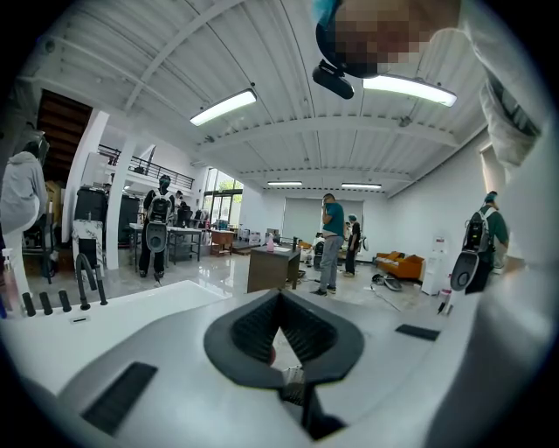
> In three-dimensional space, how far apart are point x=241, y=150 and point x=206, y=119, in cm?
Just about 161 centimetres.
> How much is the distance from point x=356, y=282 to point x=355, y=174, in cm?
About 296 centimetres apart.
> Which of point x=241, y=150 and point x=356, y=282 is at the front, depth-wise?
It's point x=356, y=282.
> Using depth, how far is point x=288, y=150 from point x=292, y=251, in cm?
Somewhere around 255 centimetres.
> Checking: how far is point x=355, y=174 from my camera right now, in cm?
About 344 centimetres from the camera.
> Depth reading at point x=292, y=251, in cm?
The camera is 176 centimetres from point x=292, y=251.
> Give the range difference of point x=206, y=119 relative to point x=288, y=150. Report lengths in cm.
-143 centimetres.
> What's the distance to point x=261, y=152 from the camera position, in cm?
About 325 centimetres.
